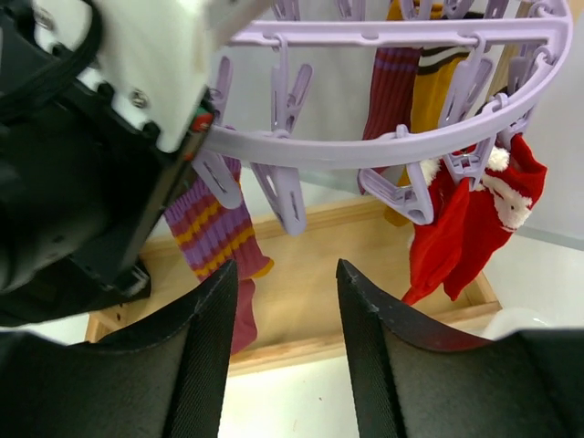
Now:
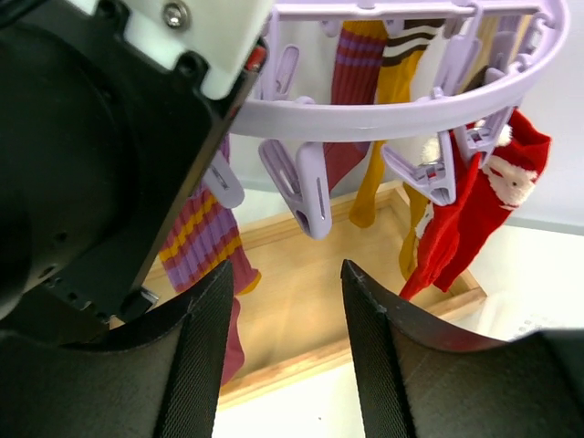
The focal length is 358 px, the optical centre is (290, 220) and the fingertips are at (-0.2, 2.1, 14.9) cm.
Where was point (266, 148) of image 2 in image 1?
[255, 163]
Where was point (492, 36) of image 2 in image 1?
[510, 60]
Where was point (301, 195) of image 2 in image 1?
[278, 202]
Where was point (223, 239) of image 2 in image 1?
[236, 229]
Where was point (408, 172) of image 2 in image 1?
[388, 193]
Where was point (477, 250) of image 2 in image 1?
[482, 265]
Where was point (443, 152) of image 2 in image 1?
[411, 180]
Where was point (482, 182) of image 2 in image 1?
[486, 202]
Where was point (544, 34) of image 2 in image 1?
[538, 69]
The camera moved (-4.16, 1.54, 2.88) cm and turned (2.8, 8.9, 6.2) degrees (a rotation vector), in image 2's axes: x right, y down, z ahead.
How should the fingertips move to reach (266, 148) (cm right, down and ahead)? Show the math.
Match in image 1: (255, 163)
Lens distortion: small
Corrected for the turn = (255, 163) rotated by (-2.8, -8.9, -6.2) degrees = (193, 187)
Disparity in x = 193 - 266 = -73 px
Pixels from centre = 193 - 290 = -97 px
Depth = (focal length * move right - pixels from centre * move ahead) / disparity = (358 * (-4.16) - (-97) * 2.88) / (-73) = (-1489.28 - (-279.36)) / (-73) = -1209.92 / (-73) = 16.6 cm
Right of the camera = (x - centre x) * depth / focal length = (266 - 290) * 16.6 / 358 = -1.1 cm
Down from the camera = (y - centre y) * depth / focal length = (148 - 220) * 16.6 / 358 = -3.3 cm
From the fingertips = (right, down, depth) - fingertips = (-1.1, -3.3, 16.6) - (-0.2, 2.1, 14.9) = (-0.9, -5.4, 1.7) cm
Between the fingers? no
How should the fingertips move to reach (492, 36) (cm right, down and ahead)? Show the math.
Match in image 1: (510, 60)
Lens distortion: small
Corrected for the turn = (510, 60) rotated by (-2.8, -8.9, -6.2) degrees = (421, 74)
Disparity in x = 421 - 492 = -71 px
Pixels from centre = 421 - 290 = 131 px
Depth = (focal length * move right - pixels from centre * move ahead) / disparity = (358 * (-4.16) - 131 * 2.88) / (-71) = (-1489.28 - 377.28) / (-71) = -1866.56 / (-71) = 26.3 cm
Right of the camera ~ 15.1 cm
Down from the camera ~ -13.7 cm
From the fingertips = (right, down, depth) - fingertips = (15.1, -13.7, 26.3) - (-0.2, 2.1, 14.9) = (15.3, -15.8, 11.4) cm
Between the fingers? no
